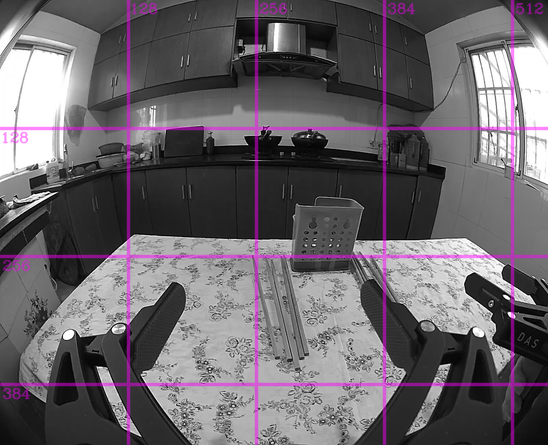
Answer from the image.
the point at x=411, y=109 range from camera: 1728 mm.
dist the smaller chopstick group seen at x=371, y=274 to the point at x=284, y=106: 1873 mm.
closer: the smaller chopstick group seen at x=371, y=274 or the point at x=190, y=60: The smaller chopstick group seen at x=371, y=274.
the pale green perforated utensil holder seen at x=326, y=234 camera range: 399 mm.
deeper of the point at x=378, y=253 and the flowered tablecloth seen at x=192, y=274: The point at x=378, y=253.
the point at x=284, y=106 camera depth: 1821 mm.
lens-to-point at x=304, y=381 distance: 196 mm.
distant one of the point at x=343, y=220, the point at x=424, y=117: The point at x=424, y=117.
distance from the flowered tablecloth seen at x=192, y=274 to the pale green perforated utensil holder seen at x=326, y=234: 279 mm.
